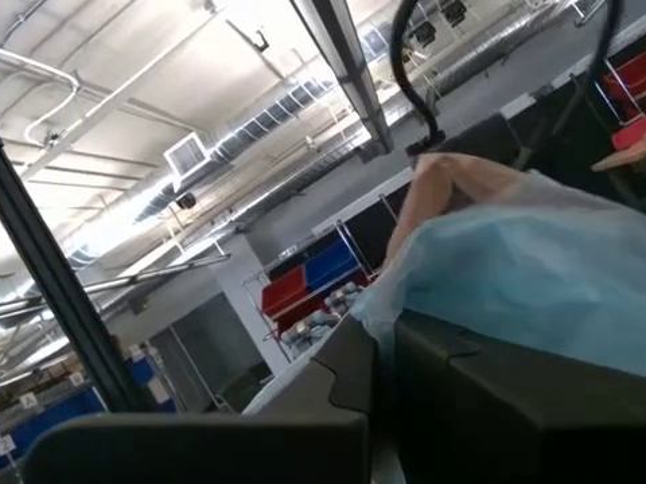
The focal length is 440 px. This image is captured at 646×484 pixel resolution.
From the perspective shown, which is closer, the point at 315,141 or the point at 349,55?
the point at 349,55

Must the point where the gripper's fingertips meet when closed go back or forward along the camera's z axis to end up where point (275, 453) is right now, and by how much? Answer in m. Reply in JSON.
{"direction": "back", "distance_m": 0.074}

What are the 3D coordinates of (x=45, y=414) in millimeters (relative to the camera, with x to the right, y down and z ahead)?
(-1961, 1221, 3057)

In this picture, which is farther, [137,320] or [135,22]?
[137,320]

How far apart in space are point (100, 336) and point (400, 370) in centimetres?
55.6

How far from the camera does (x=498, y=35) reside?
4.281 m

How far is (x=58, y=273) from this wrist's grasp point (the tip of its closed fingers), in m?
0.550

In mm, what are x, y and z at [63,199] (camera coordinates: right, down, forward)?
(-2208, -360, 3711)

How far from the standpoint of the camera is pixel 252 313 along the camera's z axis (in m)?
4.845

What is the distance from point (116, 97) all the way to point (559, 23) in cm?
430.8

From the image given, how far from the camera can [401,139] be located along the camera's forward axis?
16.057 ft

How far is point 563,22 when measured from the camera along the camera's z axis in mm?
4425

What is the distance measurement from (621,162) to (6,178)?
362.7 centimetres

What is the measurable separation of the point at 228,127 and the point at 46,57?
1.603 meters

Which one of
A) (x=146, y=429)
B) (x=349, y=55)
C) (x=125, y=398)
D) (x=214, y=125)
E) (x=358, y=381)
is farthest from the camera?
(x=214, y=125)

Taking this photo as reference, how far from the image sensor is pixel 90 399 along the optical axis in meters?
3.369

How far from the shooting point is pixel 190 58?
3.060 meters

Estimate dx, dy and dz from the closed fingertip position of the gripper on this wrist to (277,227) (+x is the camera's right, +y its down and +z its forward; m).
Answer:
(-0.524, -0.178, 4.850)

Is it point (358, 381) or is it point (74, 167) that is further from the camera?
point (74, 167)

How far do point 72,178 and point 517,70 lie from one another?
4342 millimetres

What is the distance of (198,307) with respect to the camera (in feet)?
16.132

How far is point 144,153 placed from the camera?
3.806 meters

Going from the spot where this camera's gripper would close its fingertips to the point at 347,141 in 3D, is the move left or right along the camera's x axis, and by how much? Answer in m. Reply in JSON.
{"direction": "right", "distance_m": 0.257}

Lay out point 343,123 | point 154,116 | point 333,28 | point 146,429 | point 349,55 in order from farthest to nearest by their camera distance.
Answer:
point 343,123 → point 154,116 → point 349,55 → point 333,28 → point 146,429

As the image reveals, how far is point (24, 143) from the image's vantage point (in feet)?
9.390

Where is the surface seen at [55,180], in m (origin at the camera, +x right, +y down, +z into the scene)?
(-2.124, -0.486, 3.461)

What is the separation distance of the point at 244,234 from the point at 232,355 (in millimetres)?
1360
